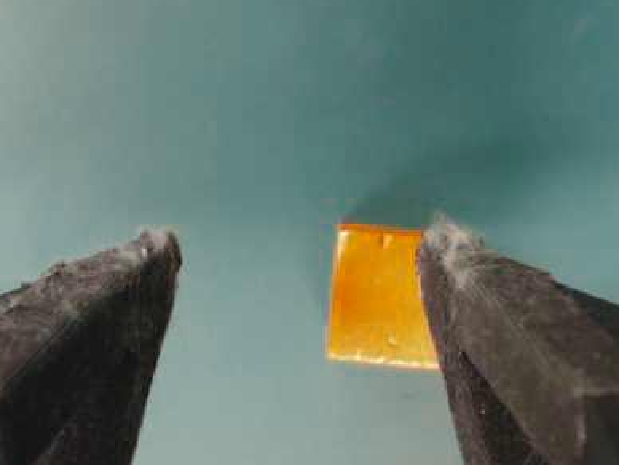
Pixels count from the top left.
Operator: distance from camera to the point at (x=567, y=35)? Measure in inches. Just the number.
Robot: 8.3
Operator: What's the camera depth reading for the point at (x=297, y=342)? Measure in inches. Just the number.
Robot: 9.0
Operator: depth of the point at (x=324, y=240)
Measure in inches. Just the number.
Robot: 8.8
Operator: What's the camera's distance to the point at (x=13, y=205)? Measure in inches. Just the number.
Robot: 8.9
Operator: the depth at the point at (x=351, y=429)? Measure in inches. Just the number.
Robot: 9.0
